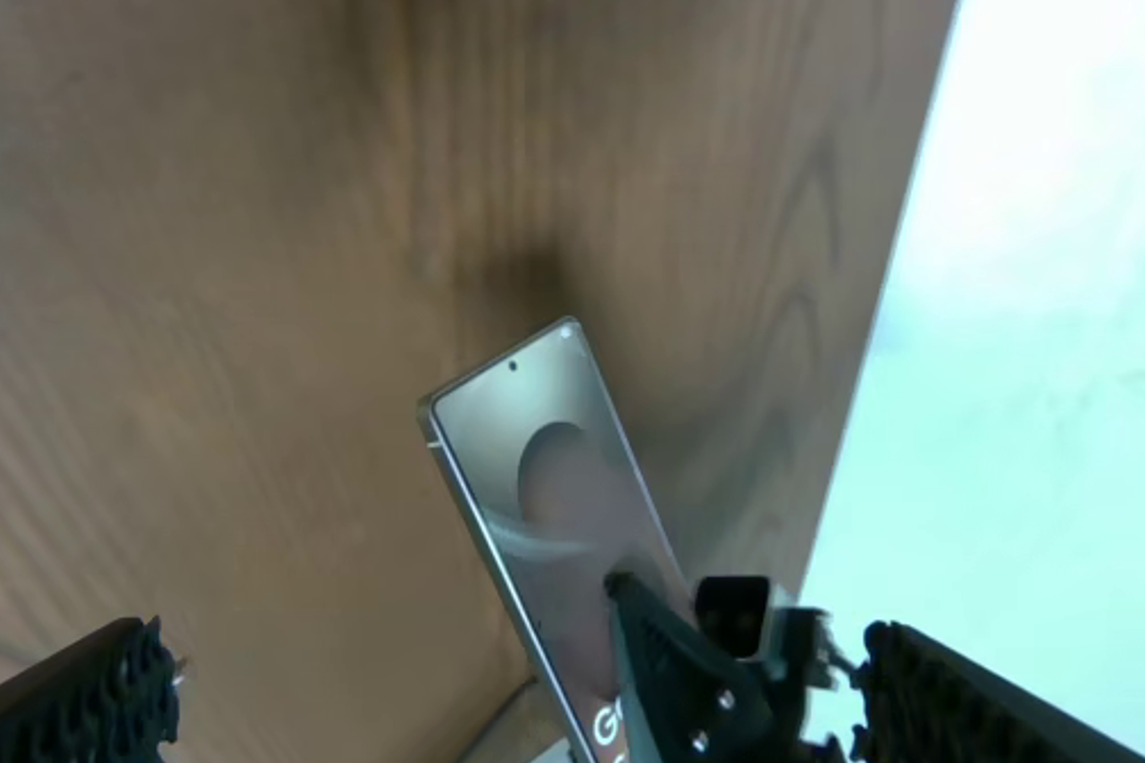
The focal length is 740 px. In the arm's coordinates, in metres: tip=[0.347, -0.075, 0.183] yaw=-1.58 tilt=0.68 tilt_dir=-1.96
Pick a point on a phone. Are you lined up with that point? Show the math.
Phone: at (521, 425)
Spot straight below the gripper: (136, 177)
Error right in the picture ≈ 0.074 m
Error up in the picture ≈ -0.071 m
Picture right, in the arm's axes = (cos(yaw), sin(yaw)) = (cos(-1.58), sin(-1.58)) = (-0.009, -1.000)
Picture up, in the arm's axes = (-sin(yaw), cos(yaw)) = (1.000, -0.009)
Move = error right × picture right + error up × picture up = 0.074 × (-0.009, -1.000) + (-0.071) × (1.000, -0.009) = (-0.072, -0.073) m
Target = tip + move = (0.347, -0.075) + (-0.072, -0.073) = (0.275, -0.148) m
Distance to move = √((-0.072)² + (-0.073)²) = 0.103 m
Lined up (within 0.02 m)? 0.103 ≥ 0.02, so no
